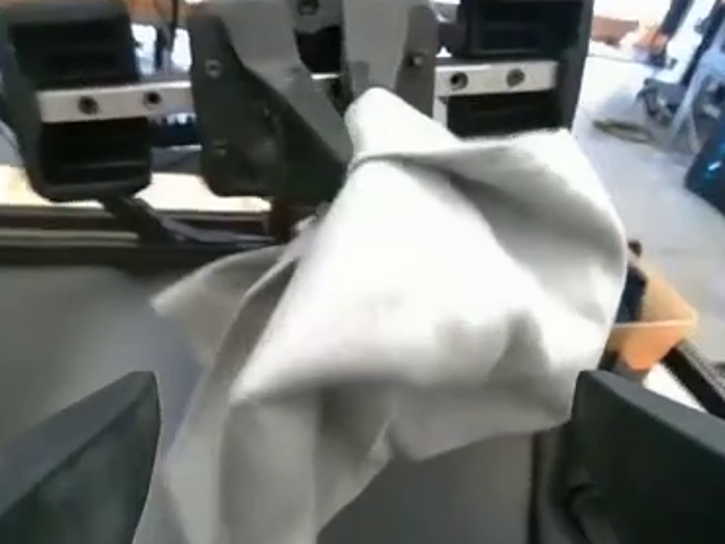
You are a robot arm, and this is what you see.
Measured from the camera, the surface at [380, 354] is 11.2 centimetres away.
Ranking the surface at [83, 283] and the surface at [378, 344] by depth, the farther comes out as the surface at [83, 283].
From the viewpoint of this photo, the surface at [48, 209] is 63.2 centimetres away.
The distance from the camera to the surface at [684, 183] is 352.8 centimetres.
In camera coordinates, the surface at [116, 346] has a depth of 52.4 centimetres.
